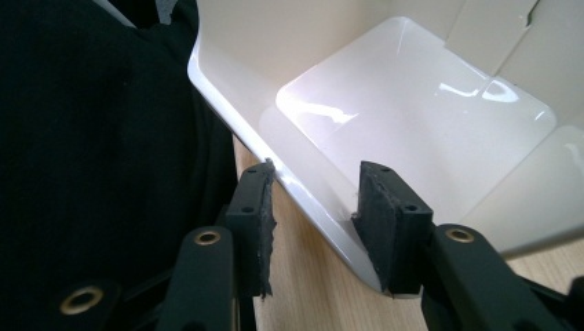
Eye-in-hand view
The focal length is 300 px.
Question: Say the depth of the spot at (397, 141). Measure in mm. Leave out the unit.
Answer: 185

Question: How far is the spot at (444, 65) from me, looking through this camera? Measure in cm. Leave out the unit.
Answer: 20.1

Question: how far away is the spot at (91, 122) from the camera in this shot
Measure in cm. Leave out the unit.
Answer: 17.3

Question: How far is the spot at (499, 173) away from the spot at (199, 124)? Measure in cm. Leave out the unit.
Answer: 20.2

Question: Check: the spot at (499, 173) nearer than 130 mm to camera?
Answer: no

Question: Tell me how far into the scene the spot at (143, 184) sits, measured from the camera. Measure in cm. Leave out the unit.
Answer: 18.4

